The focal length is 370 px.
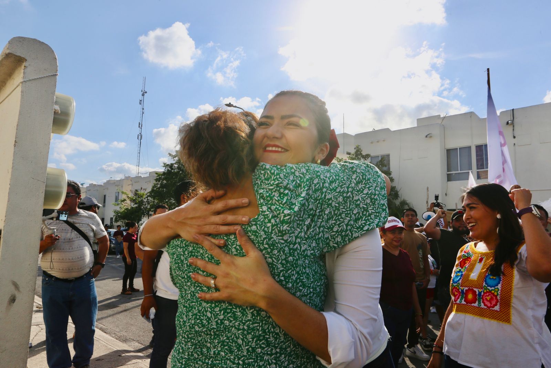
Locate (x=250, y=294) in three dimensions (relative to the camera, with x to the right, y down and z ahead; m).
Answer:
(-0.08, 0.36, 1.20)

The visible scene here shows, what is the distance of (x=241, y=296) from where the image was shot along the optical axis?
1.21 meters

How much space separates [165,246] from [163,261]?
7.89ft

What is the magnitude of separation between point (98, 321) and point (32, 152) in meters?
6.57

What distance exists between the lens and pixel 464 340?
2.48 meters

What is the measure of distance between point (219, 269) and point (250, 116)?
2.34 feet

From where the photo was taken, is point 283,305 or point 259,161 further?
point 259,161

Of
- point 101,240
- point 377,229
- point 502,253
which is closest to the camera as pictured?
point 377,229

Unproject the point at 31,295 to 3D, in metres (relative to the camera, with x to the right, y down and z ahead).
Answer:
(-1.02, 0.46, 1.55)

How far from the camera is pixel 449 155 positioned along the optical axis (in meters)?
21.1

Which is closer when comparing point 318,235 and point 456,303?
point 318,235

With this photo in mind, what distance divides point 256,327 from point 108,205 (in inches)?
2440

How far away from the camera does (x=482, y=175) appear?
19.5m

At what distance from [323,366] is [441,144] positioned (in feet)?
71.8

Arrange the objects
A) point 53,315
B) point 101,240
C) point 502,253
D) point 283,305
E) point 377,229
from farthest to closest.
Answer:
point 101,240
point 53,315
point 502,253
point 377,229
point 283,305

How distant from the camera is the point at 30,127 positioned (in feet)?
5.05

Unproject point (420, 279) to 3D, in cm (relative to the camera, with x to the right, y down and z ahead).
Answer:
(247, 163, 631)

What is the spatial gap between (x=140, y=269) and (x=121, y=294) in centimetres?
690

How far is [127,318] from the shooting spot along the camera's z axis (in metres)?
7.44

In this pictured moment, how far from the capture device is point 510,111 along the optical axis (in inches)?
738

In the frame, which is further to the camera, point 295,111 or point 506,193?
point 506,193

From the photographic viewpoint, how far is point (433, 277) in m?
6.88

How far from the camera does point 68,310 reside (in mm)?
4191
